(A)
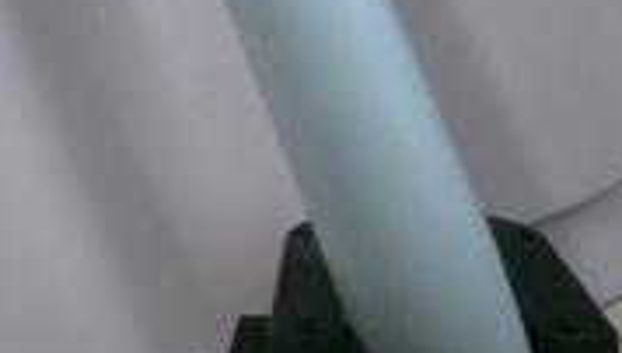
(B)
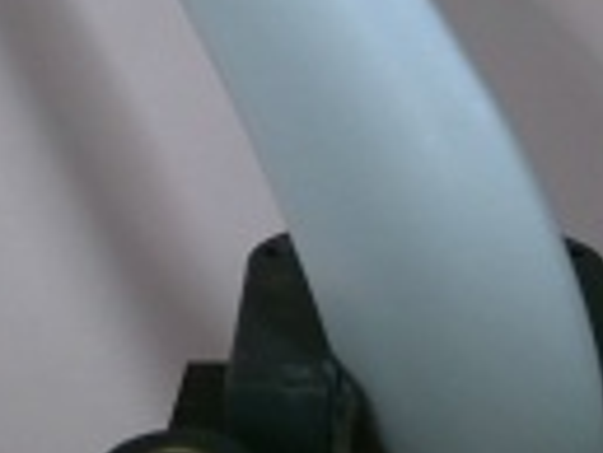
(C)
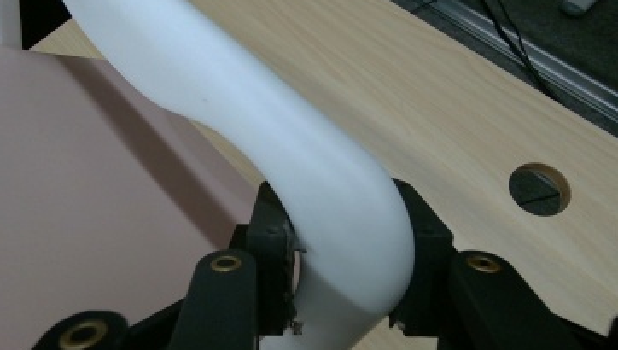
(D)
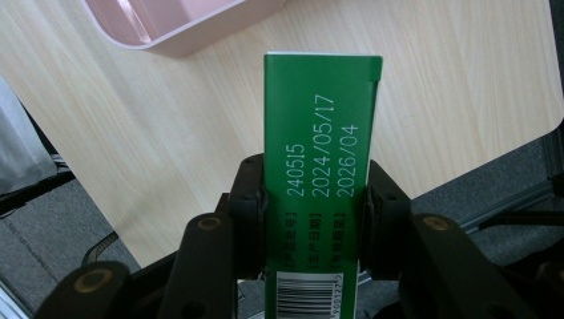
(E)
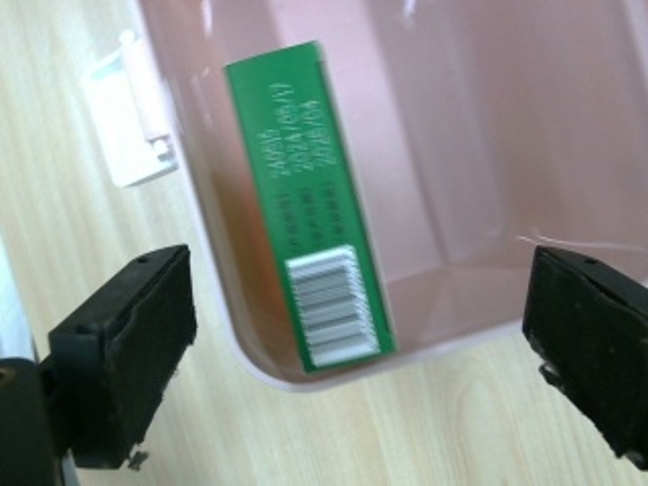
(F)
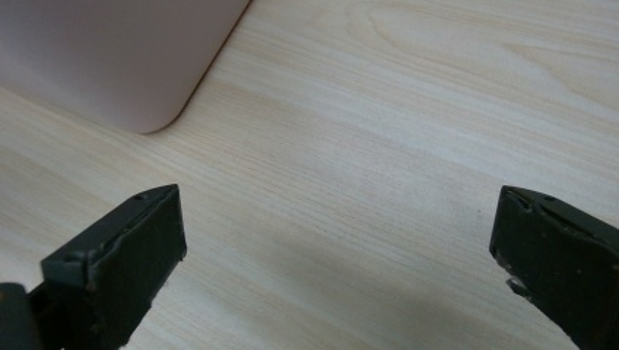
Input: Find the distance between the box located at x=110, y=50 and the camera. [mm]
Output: 124
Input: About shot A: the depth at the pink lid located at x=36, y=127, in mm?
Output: 123
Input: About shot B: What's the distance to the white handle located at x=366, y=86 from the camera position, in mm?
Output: 68
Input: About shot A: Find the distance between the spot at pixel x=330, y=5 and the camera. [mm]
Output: 68
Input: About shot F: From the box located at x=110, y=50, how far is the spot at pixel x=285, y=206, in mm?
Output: 94
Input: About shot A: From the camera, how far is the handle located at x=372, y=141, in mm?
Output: 68
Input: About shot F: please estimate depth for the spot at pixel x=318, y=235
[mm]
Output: 133
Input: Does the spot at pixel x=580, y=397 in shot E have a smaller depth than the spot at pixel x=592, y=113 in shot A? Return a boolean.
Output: true
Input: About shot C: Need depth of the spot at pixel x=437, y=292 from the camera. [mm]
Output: 77
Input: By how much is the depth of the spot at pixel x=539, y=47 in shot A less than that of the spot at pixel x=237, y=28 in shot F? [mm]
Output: 44
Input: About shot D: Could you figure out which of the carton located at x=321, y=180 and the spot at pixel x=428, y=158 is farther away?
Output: spot at pixel x=428, y=158
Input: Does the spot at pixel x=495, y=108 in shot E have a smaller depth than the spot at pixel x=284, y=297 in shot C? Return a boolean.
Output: false
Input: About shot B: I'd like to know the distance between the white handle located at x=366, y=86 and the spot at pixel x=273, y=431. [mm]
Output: 27
